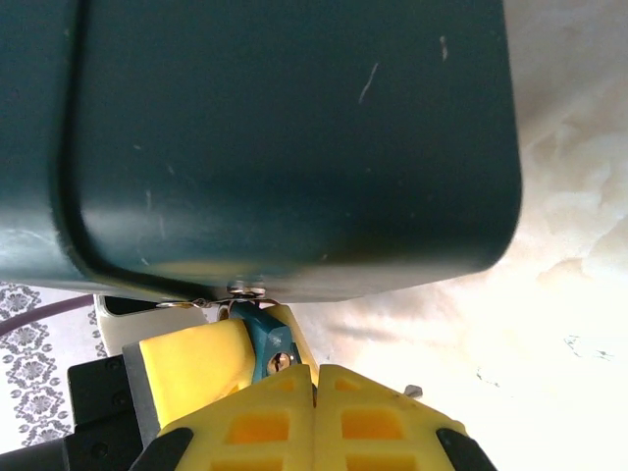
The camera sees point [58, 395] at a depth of 66 centimetres.
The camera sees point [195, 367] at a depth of 11 centimetres.
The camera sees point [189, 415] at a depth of 7 centimetres.
